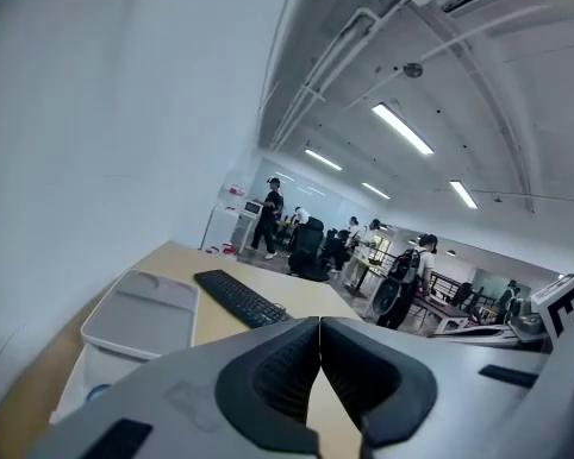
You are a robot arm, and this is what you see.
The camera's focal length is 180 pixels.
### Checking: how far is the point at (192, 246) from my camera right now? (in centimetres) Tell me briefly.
Along the camera's viewing axis, the point at (192, 246) is 154.2 centimetres out.

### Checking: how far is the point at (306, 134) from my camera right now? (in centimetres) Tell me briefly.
Along the camera's viewing axis, the point at (306, 134) is 472.8 centimetres out.

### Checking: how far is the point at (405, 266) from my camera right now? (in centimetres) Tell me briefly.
Along the camera's viewing axis, the point at (405, 266) is 174.7 centimetres out.

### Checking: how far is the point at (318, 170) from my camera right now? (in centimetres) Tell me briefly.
Along the camera's viewing axis, the point at (318, 170) is 490.0 centimetres out.

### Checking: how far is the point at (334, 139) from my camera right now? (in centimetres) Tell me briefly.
Along the camera's viewing axis, the point at (334, 139) is 469.6 centimetres out.

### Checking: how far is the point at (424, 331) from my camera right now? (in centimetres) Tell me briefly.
Along the camera's viewing axis, the point at (424, 331) is 239.5 centimetres out.

